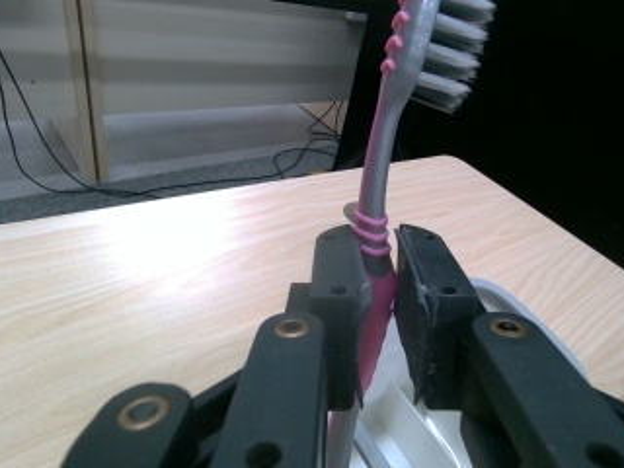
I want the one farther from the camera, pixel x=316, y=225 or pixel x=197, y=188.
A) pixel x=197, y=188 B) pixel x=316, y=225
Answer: A
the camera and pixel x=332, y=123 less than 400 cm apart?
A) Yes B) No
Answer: A
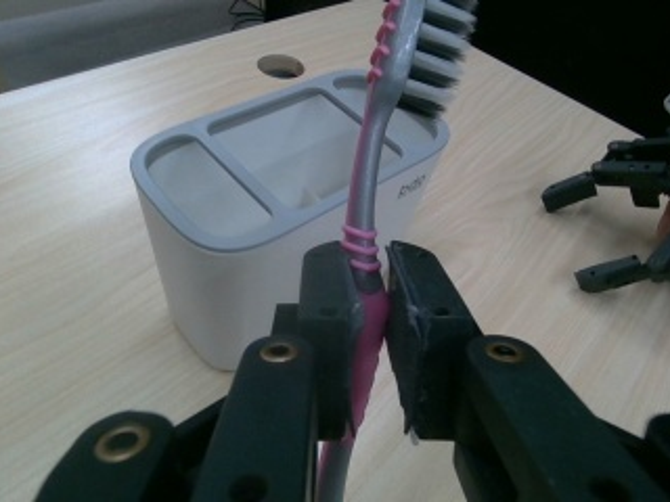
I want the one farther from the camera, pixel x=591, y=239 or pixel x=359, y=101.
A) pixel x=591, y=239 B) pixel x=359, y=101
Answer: A
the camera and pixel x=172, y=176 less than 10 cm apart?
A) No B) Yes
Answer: A
